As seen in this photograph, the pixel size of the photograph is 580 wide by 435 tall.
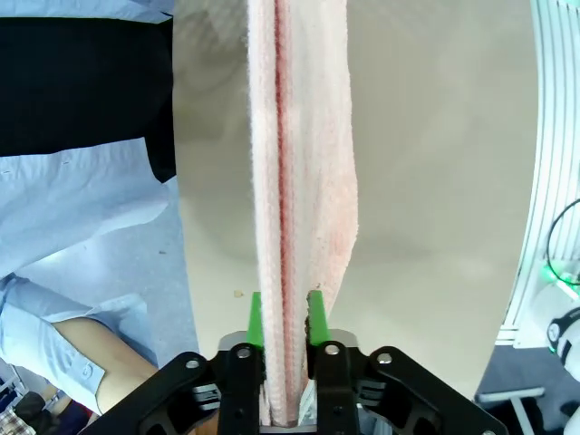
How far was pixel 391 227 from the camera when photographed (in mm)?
491

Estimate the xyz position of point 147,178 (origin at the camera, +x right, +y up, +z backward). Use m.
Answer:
(-0.221, 0.070, -0.478)

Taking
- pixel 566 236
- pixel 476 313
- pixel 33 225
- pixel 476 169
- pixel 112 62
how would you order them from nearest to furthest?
pixel 33 225 → pixel 112 62 → pixel 476 169 → pixel 476 313 → pixel 566 236

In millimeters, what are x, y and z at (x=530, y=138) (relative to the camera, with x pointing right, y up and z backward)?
(376, 131, -400)

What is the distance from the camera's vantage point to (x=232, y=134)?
0.500 meters

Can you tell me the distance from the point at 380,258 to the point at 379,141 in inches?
7.24

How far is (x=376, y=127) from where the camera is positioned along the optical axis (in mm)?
452

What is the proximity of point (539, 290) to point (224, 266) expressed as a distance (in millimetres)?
701

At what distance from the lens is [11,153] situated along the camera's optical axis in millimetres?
274

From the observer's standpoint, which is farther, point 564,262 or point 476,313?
point 564,262

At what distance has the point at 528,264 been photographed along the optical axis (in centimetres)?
59.1

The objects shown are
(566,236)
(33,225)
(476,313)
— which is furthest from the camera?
(566,236)

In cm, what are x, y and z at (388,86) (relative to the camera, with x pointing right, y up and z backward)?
(14.4, 19.6, -43.0)

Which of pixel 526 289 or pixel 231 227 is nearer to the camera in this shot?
pixel 231 227

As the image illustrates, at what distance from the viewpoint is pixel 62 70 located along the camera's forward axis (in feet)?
1.000

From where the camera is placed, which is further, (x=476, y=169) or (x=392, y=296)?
(x=392, y=296)

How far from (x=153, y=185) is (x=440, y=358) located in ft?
1.953

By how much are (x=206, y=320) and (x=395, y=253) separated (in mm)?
383

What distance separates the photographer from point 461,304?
1.650ft

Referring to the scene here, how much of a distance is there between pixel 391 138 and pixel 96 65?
1.402 feet

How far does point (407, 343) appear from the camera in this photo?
21.48 inches

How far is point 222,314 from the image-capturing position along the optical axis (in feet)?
1.987

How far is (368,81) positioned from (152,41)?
1.109 feet
